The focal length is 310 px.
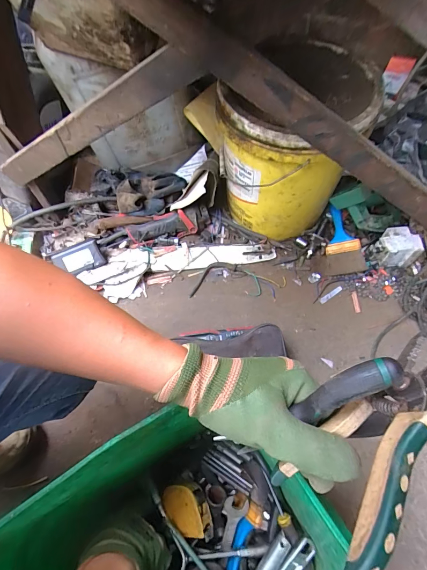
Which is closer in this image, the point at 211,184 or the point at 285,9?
the point at 285,9

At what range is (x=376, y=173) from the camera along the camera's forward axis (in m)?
0.48

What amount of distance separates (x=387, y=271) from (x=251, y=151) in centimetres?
44.3

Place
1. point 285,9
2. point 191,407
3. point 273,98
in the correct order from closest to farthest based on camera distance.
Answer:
point 191,407, point 285,9, point 273,98

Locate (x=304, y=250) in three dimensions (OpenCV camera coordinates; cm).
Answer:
(22.1, -8.4, 75.3)

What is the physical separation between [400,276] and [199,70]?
614 millimetres

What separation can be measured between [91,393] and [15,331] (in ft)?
1.50

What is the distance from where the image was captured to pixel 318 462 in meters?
0.20

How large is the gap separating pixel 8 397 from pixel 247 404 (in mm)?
263

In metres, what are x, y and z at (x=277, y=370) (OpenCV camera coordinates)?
(0.049, 0.066, 0.241)

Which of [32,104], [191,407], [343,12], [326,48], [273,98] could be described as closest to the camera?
[191,407]

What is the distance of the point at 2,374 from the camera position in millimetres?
322

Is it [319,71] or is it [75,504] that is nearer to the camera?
[75,504]

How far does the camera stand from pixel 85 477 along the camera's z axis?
29.6cm

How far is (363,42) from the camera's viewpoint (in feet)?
2.83

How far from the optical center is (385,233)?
2.271 feet

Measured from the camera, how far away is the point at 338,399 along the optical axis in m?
0.20

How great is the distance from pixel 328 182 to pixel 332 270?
214mm

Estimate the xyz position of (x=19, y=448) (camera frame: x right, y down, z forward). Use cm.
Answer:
(-35.1, 29.4, 55.9)

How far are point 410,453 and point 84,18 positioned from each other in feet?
2.00

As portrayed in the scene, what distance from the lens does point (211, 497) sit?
18.57 inches

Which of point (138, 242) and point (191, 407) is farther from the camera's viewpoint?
point (138, 242)

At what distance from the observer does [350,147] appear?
1.481ft
